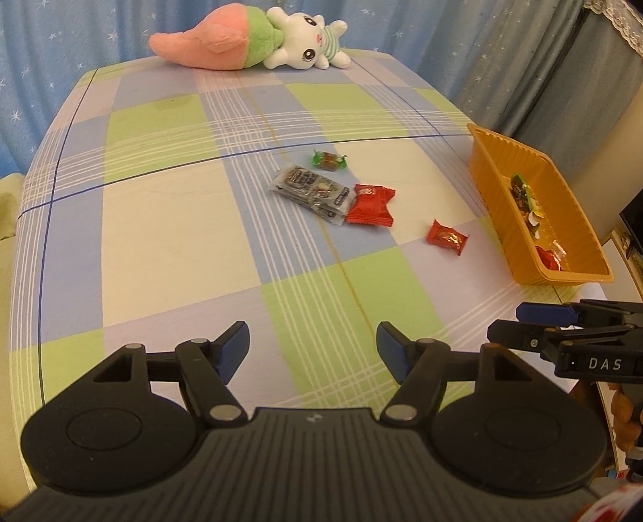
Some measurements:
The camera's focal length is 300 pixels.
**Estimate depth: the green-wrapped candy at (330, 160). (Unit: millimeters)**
Roughly 345 mm.

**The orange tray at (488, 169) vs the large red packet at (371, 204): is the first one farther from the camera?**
Yes.

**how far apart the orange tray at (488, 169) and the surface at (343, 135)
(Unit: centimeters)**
Roughly 21 cm.

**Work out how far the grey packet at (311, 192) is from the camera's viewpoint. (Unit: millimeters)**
Roughly 299 mm.

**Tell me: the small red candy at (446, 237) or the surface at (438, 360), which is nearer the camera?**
The surface at (438, 360).

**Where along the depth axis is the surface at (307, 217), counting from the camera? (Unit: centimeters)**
Roughly 31 cm.

